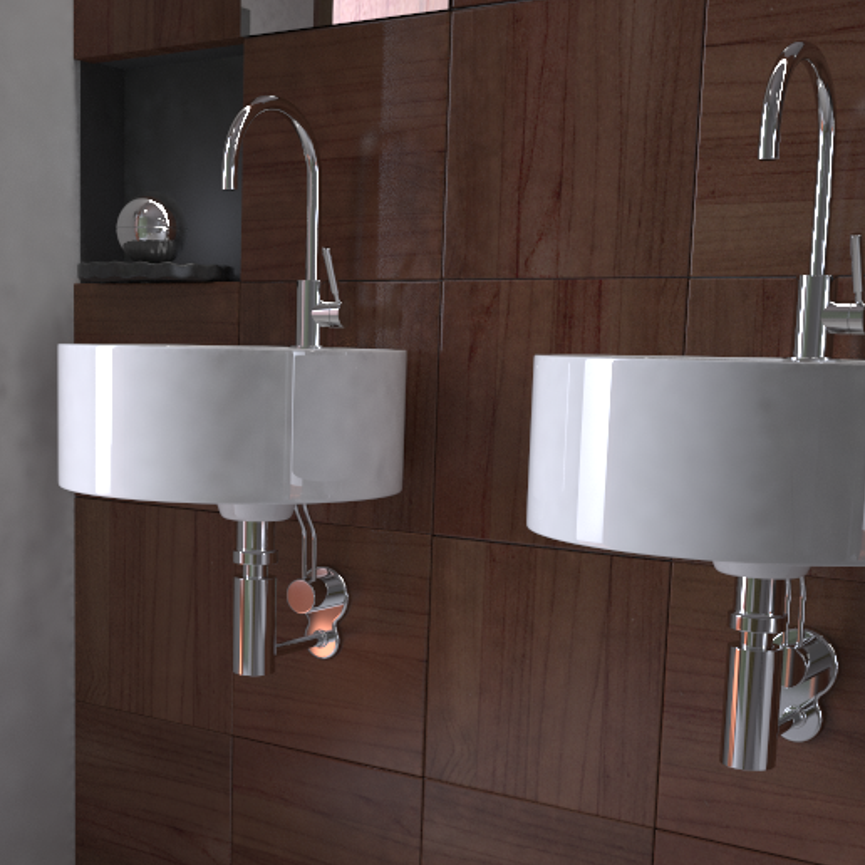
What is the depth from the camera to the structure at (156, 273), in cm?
211.1
